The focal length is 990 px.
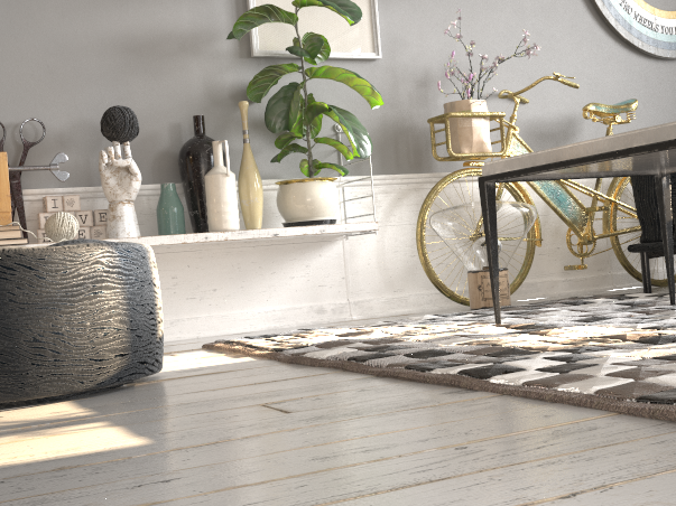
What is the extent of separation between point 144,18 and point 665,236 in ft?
6.86

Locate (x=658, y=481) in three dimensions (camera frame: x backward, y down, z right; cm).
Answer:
(-102, 24, 34)

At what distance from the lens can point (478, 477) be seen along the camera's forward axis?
1114mm

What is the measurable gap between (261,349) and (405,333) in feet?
1.44

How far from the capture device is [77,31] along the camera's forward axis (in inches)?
146

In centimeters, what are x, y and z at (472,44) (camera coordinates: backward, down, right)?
(-424, -90, 58)

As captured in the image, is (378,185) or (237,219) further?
(378,185)

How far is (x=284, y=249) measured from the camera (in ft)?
13.2

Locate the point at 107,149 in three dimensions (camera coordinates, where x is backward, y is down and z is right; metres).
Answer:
(-3.54, -0.36, -0.81)

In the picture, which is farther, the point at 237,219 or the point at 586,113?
the point at 586,113

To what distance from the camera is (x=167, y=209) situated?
364cm

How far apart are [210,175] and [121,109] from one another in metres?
0.39

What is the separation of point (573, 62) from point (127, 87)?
214 centimetres

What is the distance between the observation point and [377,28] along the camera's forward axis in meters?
4.21

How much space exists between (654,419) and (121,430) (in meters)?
0.88

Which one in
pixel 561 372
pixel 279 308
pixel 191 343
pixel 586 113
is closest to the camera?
pixel 561 372

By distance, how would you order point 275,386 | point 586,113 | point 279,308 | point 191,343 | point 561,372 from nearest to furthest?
point 561,372, point 275,386, point 191,343, point 279,308, point 586,113

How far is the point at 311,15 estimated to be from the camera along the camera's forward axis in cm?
409

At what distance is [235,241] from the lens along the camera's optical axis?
3.79 meters

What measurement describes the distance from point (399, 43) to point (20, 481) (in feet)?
10.7

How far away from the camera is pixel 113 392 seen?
2.28 metres

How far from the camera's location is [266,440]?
1481 mm
